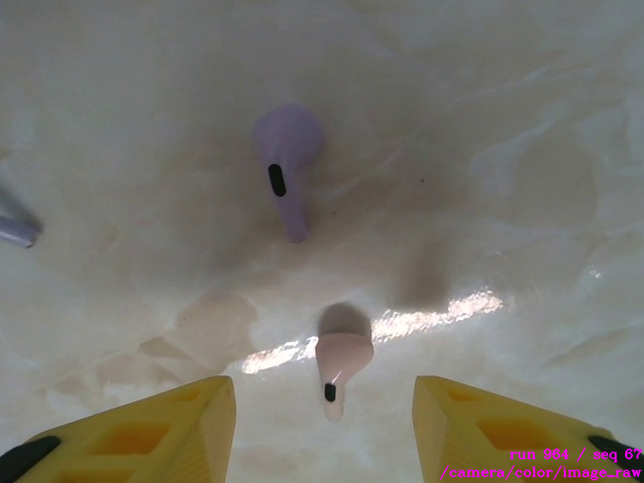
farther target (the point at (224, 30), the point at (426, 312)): the point at (426, 312)
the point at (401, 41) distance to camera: 9 cm
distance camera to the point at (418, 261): 11 cm
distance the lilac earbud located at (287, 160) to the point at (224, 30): 3 cm
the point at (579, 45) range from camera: 9 cm
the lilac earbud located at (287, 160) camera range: 9 cm
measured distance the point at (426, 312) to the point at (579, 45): 7 cm
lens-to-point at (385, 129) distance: 10 cm
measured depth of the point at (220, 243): 11 cm
